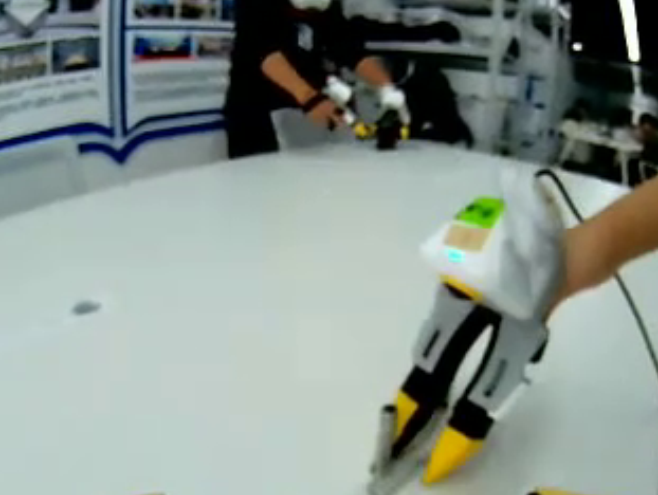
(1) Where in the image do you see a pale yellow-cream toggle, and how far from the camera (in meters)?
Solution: I can't find the pale yellow-cream toggle in this picture.
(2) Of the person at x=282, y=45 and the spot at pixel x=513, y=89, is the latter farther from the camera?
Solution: yep
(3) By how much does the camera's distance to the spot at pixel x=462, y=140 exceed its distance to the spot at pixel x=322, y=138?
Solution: Depth difference is 0.61 metres.
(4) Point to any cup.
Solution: The camera can't see the cup from here.
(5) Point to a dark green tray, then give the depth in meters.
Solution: I can't tell, because I don't see any dark green tray.
